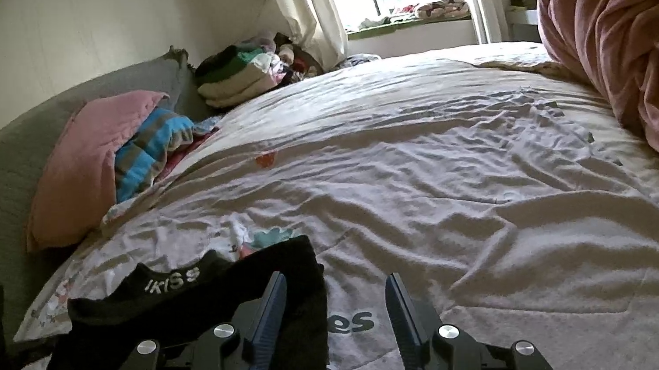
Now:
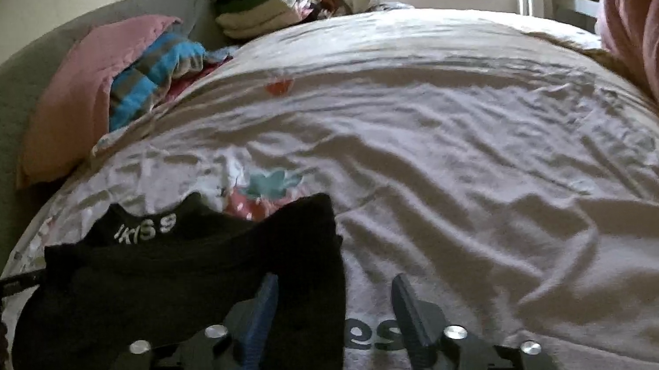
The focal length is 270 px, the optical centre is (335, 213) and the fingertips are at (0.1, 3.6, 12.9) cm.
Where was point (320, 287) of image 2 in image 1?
[312, 300]
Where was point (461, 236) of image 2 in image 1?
[404, 252]
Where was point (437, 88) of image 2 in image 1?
[391, 144]
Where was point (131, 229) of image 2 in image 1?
[160, 282]
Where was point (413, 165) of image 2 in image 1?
[369, 211]
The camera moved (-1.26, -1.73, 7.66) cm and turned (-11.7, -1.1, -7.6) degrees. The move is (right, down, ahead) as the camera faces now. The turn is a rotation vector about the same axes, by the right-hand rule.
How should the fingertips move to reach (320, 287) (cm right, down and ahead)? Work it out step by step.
In image 1: (312, 300)
Lens distortion: small
Without the rotation = (312, 300) rotated by (11.7, 1.1, 7.6) degrees = (311, 239)
Disparity in y = 239 - 287 = -48 px
Pixels from centre = 239 - 213 = 26 px
Depth = (focal length * move down - pixels from centre * move ahead) / disparity = (270 * (-1.73) - 26 * 7.66) / (-48) = (-467.1 - 199.16) / (-48) = -666.26 / (-48) = 13.9 cm
Right of the camera = (x - centre x) * depth / focal length = (320 - 335) * 13.9 / 270 = -0.8 cm
Down from the camera = (y - centre y) * depth / focal length = (287 - 213) * 13.9 / 270 = 3.8 cm
Offset = (right, down, depth) - fingertips = (-0.8, 3.8, 13.9) - (0.1, 3.6, 12.9) = (-0.9, 0.2, 1.0) cm
Between the fingers? maybe
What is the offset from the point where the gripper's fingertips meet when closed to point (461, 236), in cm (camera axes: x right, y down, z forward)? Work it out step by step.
In image 1: (404, 252)
Lens distortion: too large to triangulate
Depth by eye ~ 14.1 cm
Right of the camera ~ 7.2 cm
Down from the camera ~ 1.3 cm
Offset = (right, down, depth) - fingertips = (7.2, 1.3, 14.1) - (0.1, 3.6, 12.9) = (7.1, -2.3, 1.2) cm
Between the fingers? no
